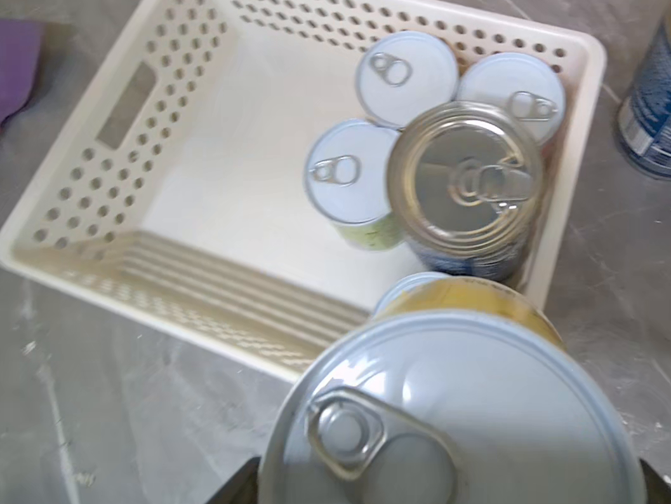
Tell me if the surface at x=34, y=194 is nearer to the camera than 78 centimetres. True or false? True
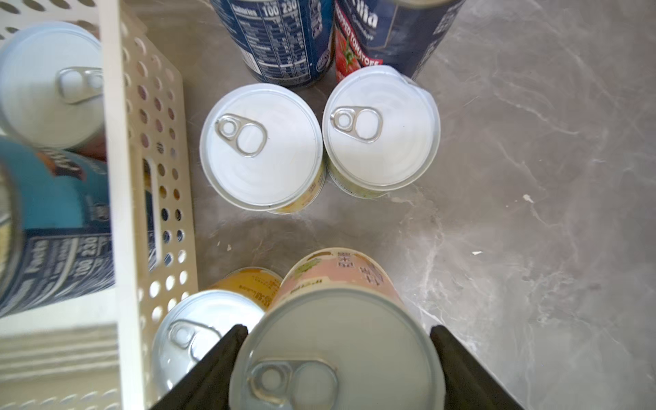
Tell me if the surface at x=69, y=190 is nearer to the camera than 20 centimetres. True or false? True
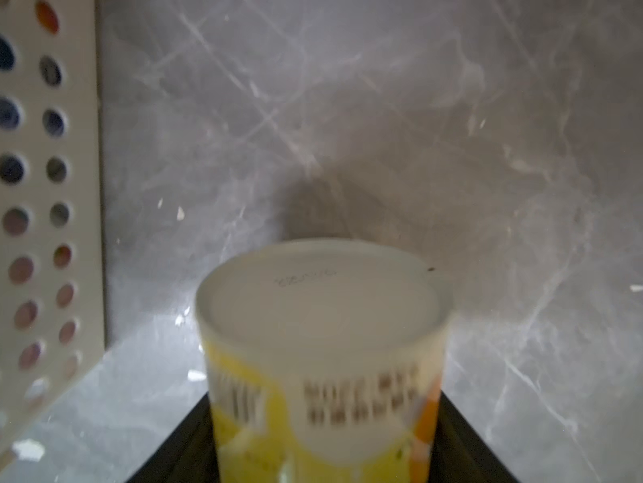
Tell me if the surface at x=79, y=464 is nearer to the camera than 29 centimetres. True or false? True
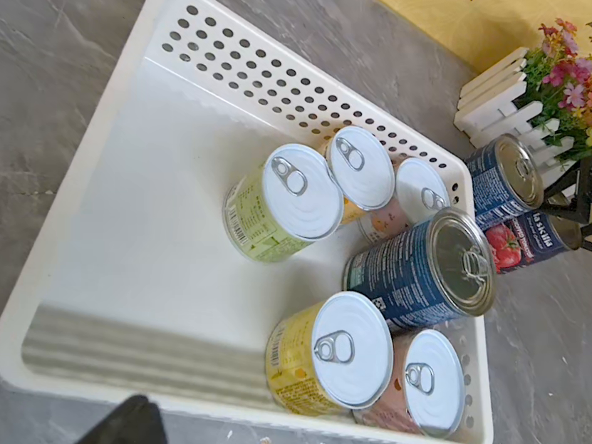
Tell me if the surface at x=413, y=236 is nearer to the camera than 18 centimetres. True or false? False
